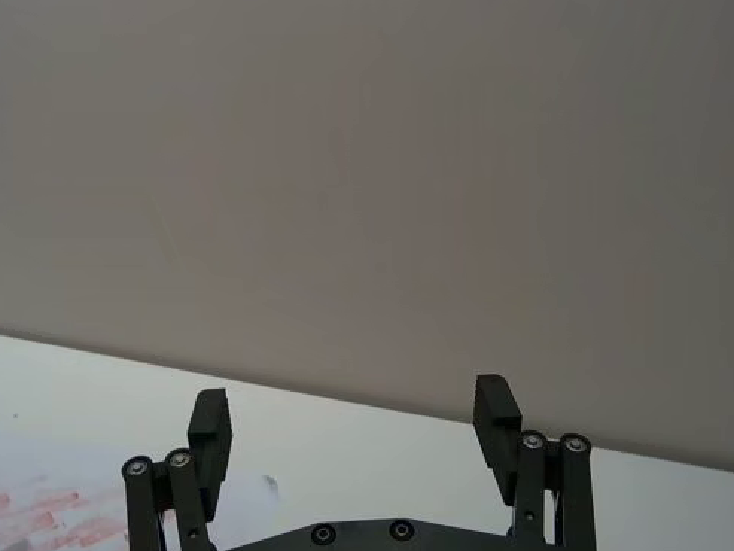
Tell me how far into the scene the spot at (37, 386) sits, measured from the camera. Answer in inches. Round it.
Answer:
17
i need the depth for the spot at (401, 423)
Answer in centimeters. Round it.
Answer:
42
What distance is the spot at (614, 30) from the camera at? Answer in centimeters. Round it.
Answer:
30
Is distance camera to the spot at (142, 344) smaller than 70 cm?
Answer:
Yes.
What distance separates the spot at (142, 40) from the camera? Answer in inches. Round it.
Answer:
14
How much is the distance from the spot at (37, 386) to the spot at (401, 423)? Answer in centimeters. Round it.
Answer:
27
